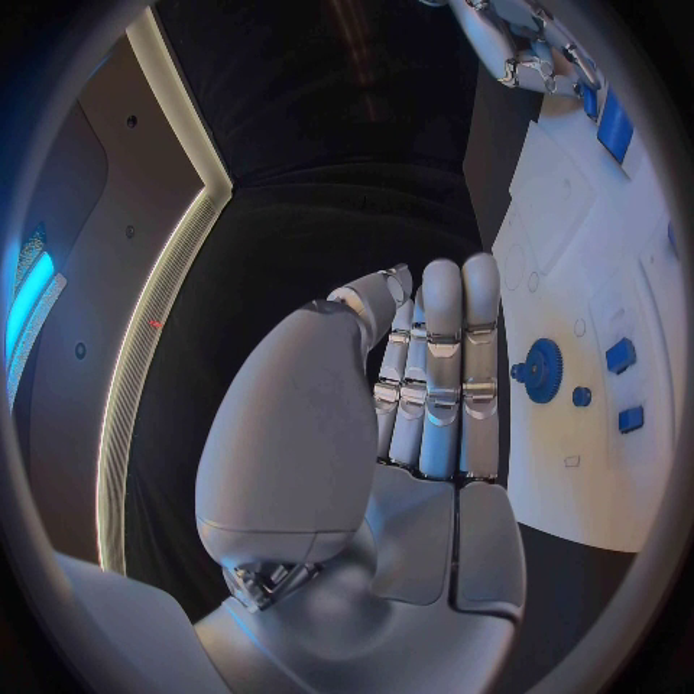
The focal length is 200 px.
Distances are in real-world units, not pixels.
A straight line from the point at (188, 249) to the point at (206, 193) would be forty-four centimetres long.
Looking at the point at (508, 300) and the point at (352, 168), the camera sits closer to the point at (508, 300).
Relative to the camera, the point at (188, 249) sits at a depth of one hundred fourteen centimetres.
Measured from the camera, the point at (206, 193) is one hundred twenty centimetres away.
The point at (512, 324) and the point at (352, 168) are one hundred fourteen centimetres apart.
